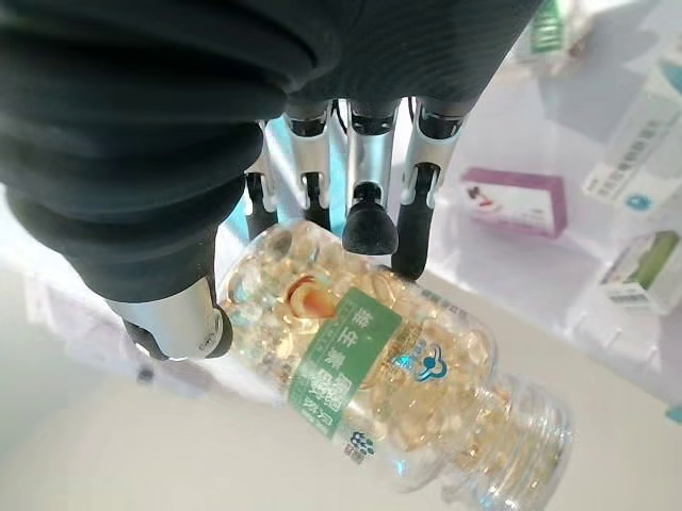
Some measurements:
What's the z-distance of the spot at pixel (464,462) from the camera? Reply in plain English. Roughly 0.085 m from the viewpoint.
What's the z-distance of the bottle at (395,394) from the camera? Reply in plain English. Roughly 0.088 m from the viewpoint.
What's the z-distance of the spot at pixel (382,388) from the camera? Reply in plain English. Roughly 0.089 m from the viewpoint.
